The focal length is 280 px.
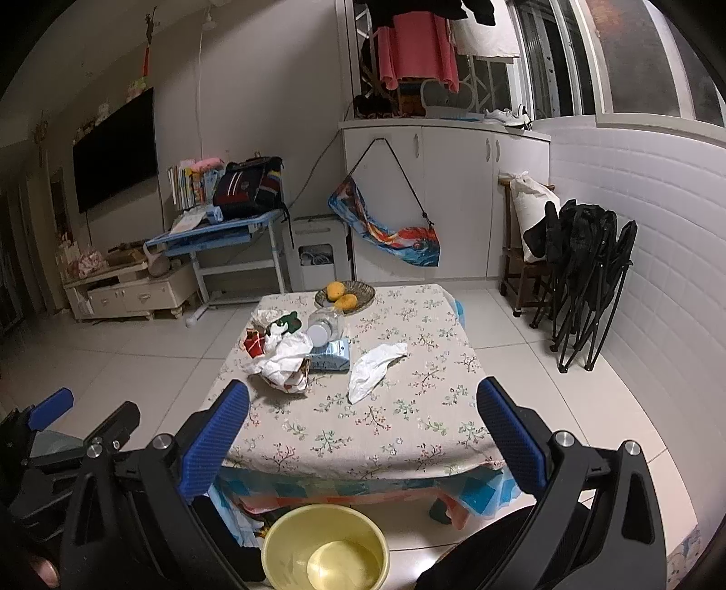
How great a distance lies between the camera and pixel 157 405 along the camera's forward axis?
2.984 ft

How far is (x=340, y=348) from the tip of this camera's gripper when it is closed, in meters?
0.338

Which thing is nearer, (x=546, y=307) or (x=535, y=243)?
(x=535, y=243)

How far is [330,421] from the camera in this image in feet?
1.255

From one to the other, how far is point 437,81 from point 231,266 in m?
1.692

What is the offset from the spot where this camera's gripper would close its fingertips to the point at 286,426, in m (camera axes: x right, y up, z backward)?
(-0.114, -0.143, -0.242)

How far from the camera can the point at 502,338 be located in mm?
1181

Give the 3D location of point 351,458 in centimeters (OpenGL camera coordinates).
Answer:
(-1.4, -20.1, -32.5)

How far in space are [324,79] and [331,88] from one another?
0.078 metres

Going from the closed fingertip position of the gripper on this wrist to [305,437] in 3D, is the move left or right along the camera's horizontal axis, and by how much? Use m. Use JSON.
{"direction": "left", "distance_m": 0.081}

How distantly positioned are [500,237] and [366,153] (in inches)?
34.67

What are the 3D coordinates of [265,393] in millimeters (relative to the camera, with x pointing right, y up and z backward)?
(-165, -151, -436)

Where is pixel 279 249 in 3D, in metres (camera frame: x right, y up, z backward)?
(-0.488, 0.322, -1.561)

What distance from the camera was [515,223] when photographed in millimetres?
1351

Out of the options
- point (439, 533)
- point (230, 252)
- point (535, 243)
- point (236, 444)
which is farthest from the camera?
point (230, 252)

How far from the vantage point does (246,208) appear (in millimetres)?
1167

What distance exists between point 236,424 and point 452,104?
1858mm

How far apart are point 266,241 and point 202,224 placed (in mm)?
470

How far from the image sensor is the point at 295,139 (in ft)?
4.648

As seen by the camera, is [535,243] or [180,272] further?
[180,272]

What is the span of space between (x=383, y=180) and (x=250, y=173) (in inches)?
26.29

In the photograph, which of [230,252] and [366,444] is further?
[230,252]

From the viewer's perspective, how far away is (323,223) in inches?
56.58

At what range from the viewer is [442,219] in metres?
1.409

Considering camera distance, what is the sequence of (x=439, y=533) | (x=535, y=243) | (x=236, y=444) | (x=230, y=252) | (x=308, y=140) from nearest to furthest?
(x=236, y=444)
(x=439, y=533)
(x=535, y=243)
(x=308, y=140)
(x=230, y=252)

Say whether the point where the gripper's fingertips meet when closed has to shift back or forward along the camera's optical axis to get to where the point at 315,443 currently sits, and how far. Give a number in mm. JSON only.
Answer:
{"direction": "forward", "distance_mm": 215}

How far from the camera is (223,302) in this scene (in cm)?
169.4
